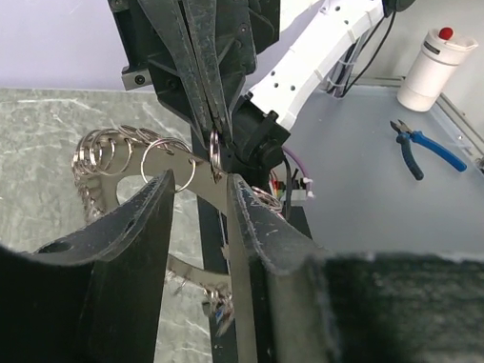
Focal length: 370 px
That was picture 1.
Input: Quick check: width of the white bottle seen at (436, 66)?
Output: Approx. 0.079 metres.
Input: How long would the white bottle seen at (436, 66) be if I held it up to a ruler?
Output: Approx. 0.166 metres.
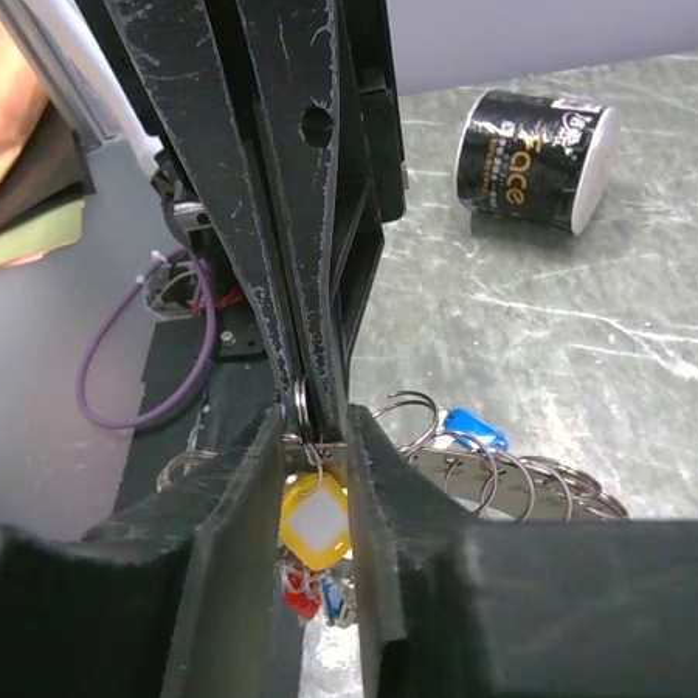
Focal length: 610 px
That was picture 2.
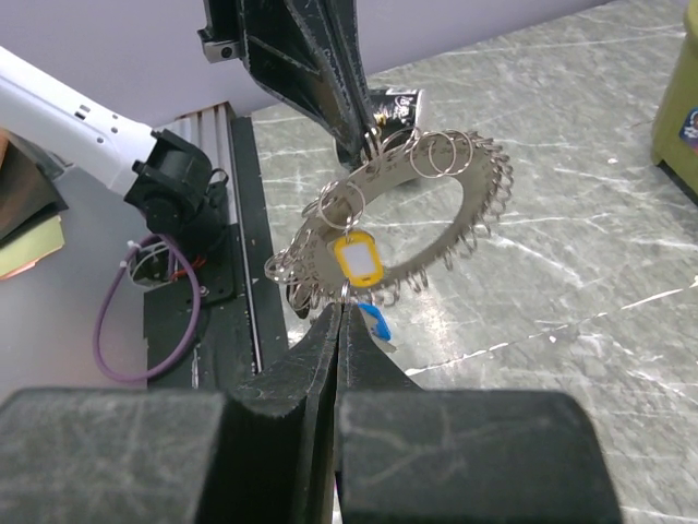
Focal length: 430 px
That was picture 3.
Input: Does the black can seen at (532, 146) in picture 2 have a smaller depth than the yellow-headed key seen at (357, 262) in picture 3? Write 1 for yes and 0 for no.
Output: 0
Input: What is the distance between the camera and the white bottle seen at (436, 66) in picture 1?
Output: Approx. 0.735 metres.
